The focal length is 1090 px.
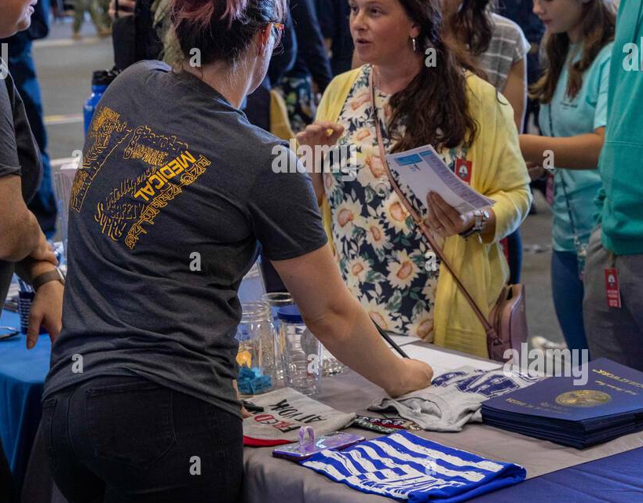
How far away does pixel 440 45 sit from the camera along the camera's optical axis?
2691 millimetres

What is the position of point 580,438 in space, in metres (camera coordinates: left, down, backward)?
(-0.41, 0.30, -1.76)

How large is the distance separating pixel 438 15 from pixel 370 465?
1.33 metres

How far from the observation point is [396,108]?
2.68m

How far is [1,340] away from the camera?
270 cm

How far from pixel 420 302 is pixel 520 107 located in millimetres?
1176

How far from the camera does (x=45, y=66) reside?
16166 millimetres

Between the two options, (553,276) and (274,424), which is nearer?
(274,424)

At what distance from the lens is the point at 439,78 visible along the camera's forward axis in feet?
8.75

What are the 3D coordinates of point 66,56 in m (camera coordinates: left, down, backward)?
(4.25, -3.25, -17.96)

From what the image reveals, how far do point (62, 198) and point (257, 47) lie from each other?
1208mm

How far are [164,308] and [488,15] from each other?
2127 millimetres

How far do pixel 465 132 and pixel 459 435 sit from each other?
98 cm

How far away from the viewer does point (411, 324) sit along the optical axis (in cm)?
261

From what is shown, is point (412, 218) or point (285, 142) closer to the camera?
point (285, 142)

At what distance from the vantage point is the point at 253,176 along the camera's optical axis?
164 centimetres

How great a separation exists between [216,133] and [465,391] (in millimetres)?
732

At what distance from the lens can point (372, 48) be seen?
2.65 m

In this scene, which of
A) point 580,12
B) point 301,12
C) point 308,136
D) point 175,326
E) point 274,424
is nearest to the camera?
point 175,326

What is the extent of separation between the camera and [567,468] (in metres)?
1.70

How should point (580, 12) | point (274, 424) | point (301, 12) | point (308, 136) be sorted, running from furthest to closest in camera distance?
point (301, 12), point (580, 12), point (308, 136), point (274, 424)

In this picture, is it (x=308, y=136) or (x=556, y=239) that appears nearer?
(x=308, y=136)

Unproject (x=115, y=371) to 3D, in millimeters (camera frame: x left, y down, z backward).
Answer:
(308, 179, -1629)
